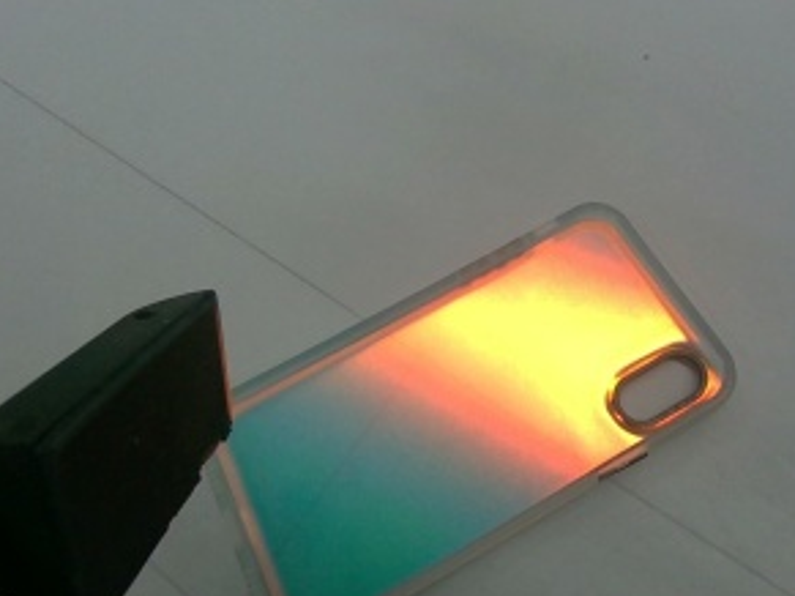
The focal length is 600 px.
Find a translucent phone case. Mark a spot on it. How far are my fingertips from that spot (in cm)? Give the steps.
Where the fingertips would meet: at (510, 315), depth: about 11.2 cm
Translucent phone case: at (438, 425), depth: about 17.9 cm
Forward = object depth - fingertip depth = 17.9 - 11.2 = 6.7 cm
Right of the fingertips: about -1.6 cm
Down from the fingertips: about 3.7 cm
Total distance = sqrt(forward^2 + right^2 + down^2) = sqrt(6.7^2 + (-1.6)^2 + 3.7^2) = 7.8 cm
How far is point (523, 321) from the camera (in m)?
0.190
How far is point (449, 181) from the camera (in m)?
0.211
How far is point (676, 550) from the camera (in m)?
0.162
